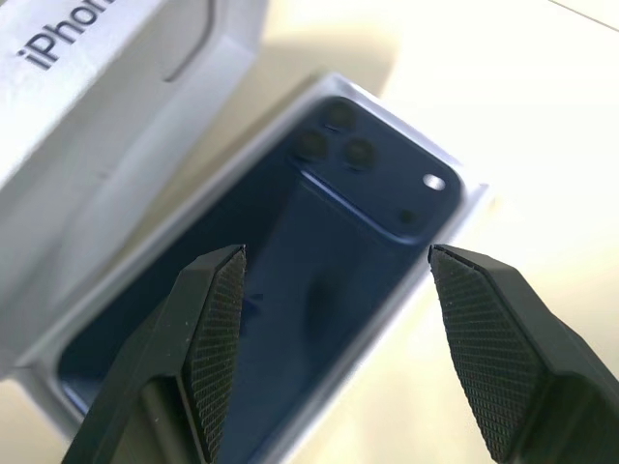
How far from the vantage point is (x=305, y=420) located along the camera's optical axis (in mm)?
123

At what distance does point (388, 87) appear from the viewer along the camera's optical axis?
194 mm

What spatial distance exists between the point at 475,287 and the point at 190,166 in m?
0.139

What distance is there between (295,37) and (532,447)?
207mm

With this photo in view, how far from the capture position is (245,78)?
196 millimetres

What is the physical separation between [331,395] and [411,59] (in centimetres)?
17.2

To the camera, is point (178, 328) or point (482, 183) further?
point (482, 183)

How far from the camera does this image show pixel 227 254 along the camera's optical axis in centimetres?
8.8

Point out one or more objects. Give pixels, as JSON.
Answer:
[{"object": "dark navy phone", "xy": [319, 252]}]

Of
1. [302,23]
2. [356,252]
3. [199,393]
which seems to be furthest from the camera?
[302,23]

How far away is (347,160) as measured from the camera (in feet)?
0.539

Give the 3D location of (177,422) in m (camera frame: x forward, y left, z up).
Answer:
(0.060, 0.020, -0.031)

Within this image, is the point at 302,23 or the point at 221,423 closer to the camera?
the point at 221,423

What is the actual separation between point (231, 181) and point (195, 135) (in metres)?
0.036

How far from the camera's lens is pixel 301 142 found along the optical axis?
16.7 cm

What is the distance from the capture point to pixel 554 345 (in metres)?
0.060

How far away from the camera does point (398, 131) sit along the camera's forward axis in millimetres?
170

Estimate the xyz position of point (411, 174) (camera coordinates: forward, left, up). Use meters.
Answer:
(0.161, -0.045, 0.024)
